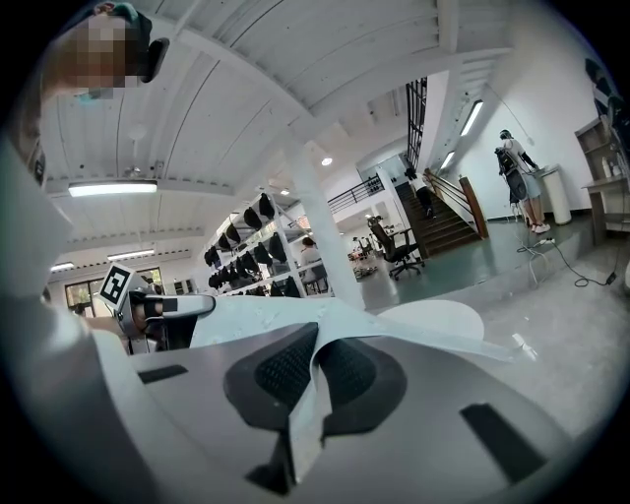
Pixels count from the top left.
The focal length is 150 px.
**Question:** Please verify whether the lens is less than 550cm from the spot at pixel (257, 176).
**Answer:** yes

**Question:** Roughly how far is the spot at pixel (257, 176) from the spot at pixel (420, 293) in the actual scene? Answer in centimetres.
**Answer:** Best guess: 288.4cm.

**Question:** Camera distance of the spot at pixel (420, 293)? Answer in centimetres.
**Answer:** The camera is 149.0cm from the spot at pixel (420, 293).

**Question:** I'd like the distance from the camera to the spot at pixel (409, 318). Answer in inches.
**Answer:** Depth: 22.7in.

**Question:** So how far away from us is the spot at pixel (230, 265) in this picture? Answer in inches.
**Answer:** Around 74.7in.

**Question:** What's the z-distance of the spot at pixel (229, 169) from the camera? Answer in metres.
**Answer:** 2.117m, roughly.

